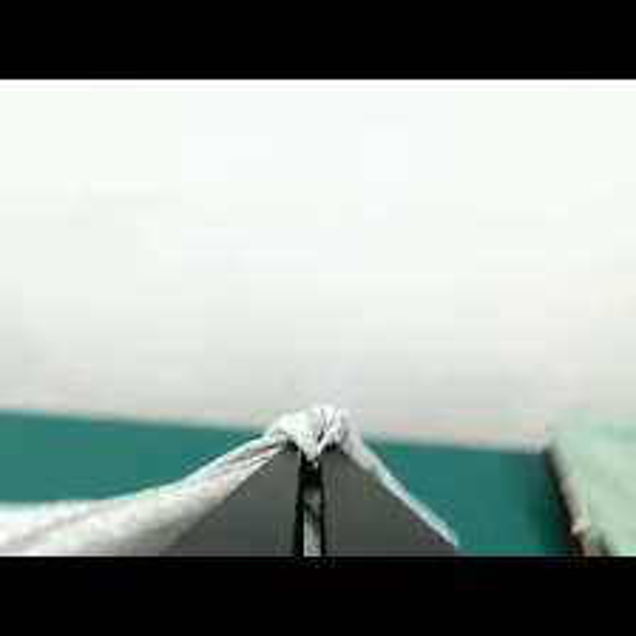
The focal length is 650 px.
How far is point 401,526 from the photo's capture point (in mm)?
112

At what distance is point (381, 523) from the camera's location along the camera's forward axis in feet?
0.371

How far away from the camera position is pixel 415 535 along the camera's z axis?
109 millimetres

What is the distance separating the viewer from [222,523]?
0.376 feet

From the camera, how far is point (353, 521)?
115mm

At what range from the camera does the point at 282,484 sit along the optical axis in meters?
0.132
